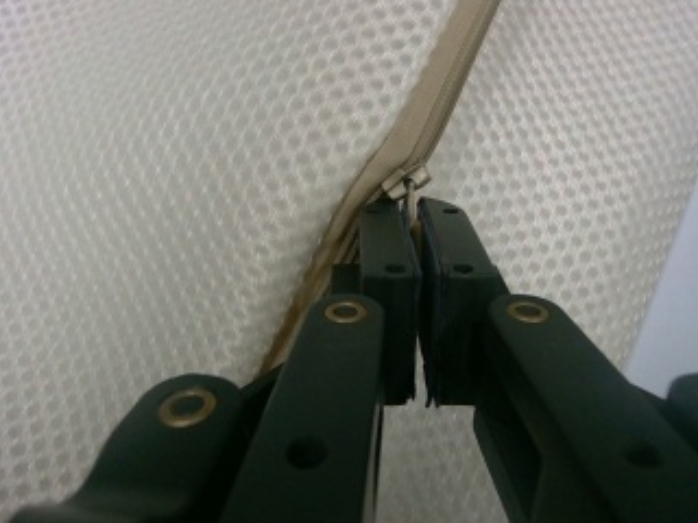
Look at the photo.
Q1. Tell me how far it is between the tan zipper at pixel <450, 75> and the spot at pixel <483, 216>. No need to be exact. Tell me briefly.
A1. Roughly 4 cm.

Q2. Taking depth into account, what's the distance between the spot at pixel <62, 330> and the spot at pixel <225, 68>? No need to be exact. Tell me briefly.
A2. They're about 9 cm apart.

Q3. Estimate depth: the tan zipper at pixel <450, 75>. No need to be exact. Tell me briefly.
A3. Somewhere near 11 cm.

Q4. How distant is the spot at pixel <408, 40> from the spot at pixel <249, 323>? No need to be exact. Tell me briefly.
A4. Somewhere around 8 cm.

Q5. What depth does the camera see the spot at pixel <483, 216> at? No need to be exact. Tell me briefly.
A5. 12 cm, roughly.

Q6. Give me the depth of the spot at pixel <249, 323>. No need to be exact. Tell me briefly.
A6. Approximately 12 cm.

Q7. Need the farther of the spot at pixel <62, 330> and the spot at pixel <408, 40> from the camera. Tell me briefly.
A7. The spot at pixel <62, 330> is more distant.

